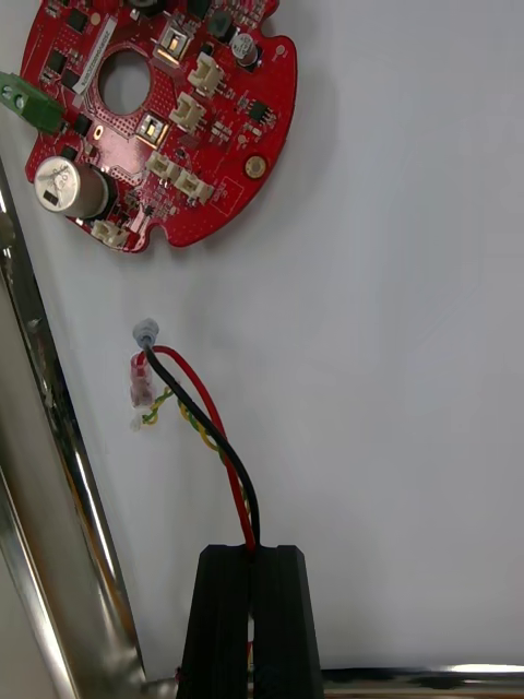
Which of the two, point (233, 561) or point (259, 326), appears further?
point (259, 326)

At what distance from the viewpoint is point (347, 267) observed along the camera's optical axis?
0.142 meters

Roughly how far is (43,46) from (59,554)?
178mm

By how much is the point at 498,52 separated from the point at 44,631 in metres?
0.246

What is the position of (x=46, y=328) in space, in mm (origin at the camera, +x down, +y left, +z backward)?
(-8, 78, -162)

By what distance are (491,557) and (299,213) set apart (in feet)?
0.482

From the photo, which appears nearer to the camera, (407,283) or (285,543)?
(407,283)

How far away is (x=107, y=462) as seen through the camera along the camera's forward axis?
0.572 feet

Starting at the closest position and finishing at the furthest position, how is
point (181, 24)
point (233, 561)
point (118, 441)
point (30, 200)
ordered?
point (233, 561)
point (181, 24)
point (30, 200)
point (118, 441)

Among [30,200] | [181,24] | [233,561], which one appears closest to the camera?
[233,561]

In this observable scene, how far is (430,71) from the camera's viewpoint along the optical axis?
12.5 centimetres

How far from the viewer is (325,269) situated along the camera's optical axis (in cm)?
14.3

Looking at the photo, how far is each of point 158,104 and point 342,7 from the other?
60 millimetres

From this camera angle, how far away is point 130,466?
173 mm

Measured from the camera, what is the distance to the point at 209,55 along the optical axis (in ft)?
0.397

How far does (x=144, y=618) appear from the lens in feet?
0.632

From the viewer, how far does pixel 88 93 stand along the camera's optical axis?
133 millimetres

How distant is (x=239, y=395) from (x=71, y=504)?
0.271 ft

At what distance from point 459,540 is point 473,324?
3.29 inches

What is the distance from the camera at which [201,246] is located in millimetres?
146

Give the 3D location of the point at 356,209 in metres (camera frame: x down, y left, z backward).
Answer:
(-0.045, -0.033, -0.137)

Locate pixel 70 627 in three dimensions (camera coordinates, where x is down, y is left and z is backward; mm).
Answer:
(110, 72, -168)

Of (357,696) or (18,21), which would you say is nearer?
(18,21)
